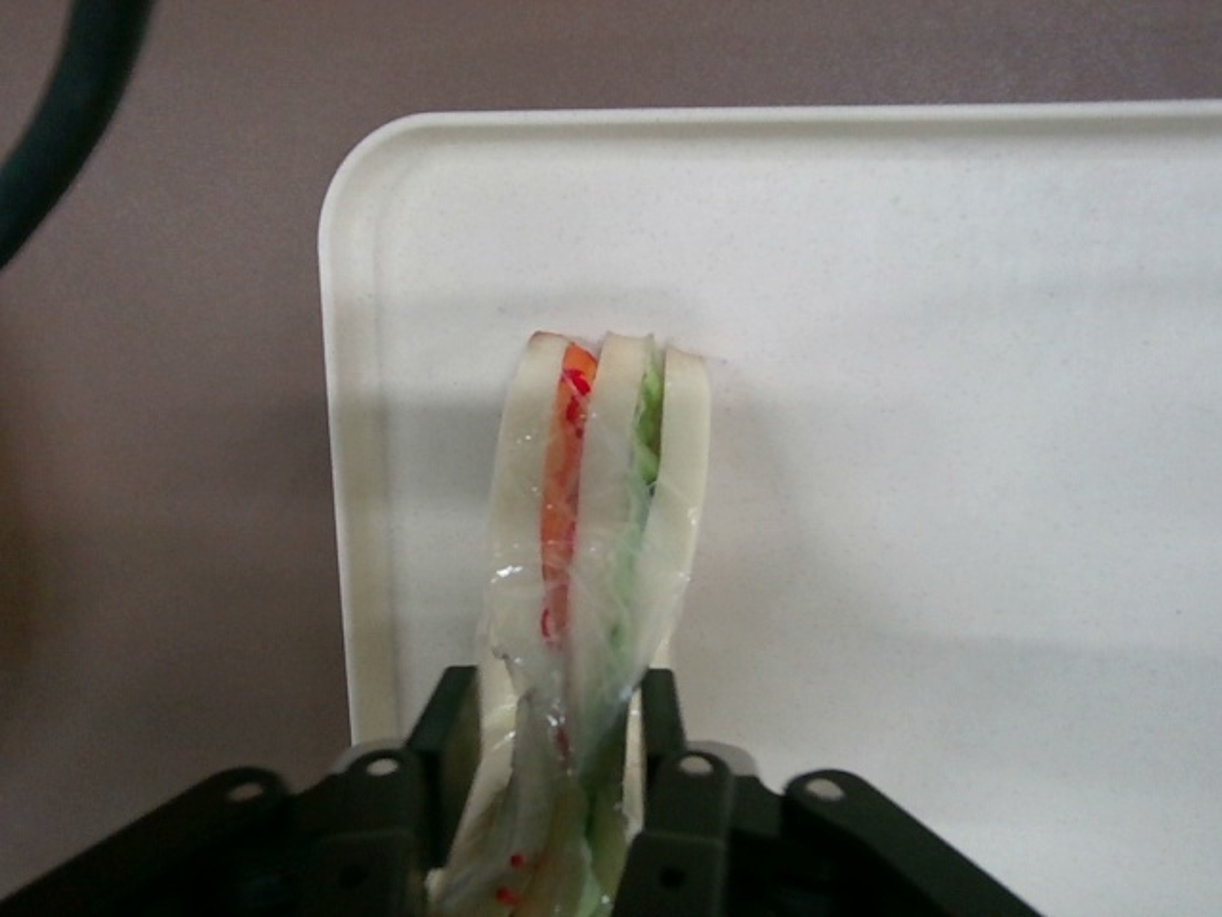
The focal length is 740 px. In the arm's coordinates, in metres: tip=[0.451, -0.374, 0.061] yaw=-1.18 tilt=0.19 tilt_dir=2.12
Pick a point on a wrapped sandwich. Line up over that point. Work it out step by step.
Wrapped sandwich: pixel (590, 572)
Spot straight below the gripper: (561, 705)
Offset right in the picture ~ 0.008 m
Offset up in the picture ~ 0.032 m
Picture right, in the arm's axes = (cos(yaw), sin(yaw)) = (cos(-1.18), sin(-1.18)) = (0.381, -0.925)
Picture up, in the arm's axes = (-sin(yaw), cos(yaw)) = (0.925, 0.381)
Move = offset right * picture right + offset up * picture up = 0.008 * (0.381, -0.925) + 0.032 * (0.925, 0.381) = (0.033, 0.005) m
Goal = tip + move = (0.451, -0.374) + (0.033, 0.005) = (0.484, -0.369) m
Length of the move = sqrt(0.033**2 + 0.005**2) = 0.033 m
Already lined up (within 0.02 m)? 0.033 >= 0.02, so no
